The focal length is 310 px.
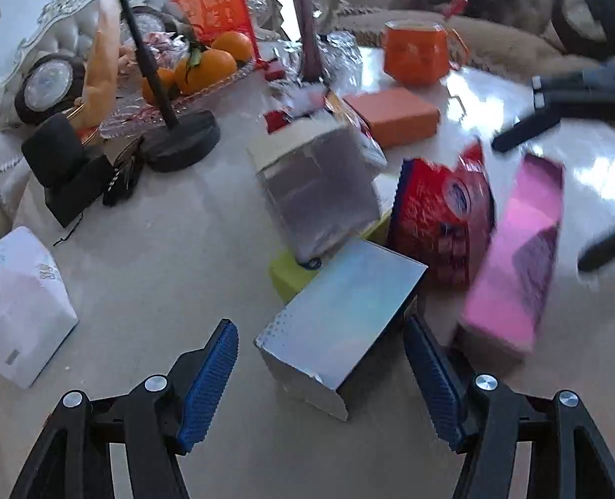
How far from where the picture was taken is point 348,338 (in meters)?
0.105

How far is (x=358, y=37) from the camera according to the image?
3.060ft

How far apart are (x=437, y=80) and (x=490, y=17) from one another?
1.148 meters

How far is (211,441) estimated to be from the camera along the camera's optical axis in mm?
121

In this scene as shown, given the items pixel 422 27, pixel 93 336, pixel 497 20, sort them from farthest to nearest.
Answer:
pixel 497 20
pixel 422 27
pixel 93 336

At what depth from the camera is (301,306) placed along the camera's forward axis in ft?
0.385

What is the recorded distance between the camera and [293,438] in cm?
11.8

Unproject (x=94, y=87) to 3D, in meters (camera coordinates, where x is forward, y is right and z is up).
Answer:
(0.360, -0.355, 0.266)

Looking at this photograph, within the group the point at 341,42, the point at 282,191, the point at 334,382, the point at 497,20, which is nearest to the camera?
the point at 334,382

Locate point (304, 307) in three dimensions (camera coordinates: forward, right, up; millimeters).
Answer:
(117, -1, -22)

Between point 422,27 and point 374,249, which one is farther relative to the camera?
point 422,27

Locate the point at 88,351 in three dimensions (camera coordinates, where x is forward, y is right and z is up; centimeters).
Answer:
(16.7, -15.6, -7.2)

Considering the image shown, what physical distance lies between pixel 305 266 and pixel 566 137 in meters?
0.320

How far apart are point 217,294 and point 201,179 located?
5.57 inches

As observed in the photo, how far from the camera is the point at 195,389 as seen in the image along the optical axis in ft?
0.247

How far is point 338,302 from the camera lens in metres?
0.116

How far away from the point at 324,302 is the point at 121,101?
59.8cm

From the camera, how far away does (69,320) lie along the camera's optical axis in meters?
0.179

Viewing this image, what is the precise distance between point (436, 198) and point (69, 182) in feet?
1.229

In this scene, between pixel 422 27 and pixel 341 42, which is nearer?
pixel 422 27

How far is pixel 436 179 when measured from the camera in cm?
12.5

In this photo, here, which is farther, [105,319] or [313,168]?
[105,319]

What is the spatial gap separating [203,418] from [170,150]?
29.6 cm
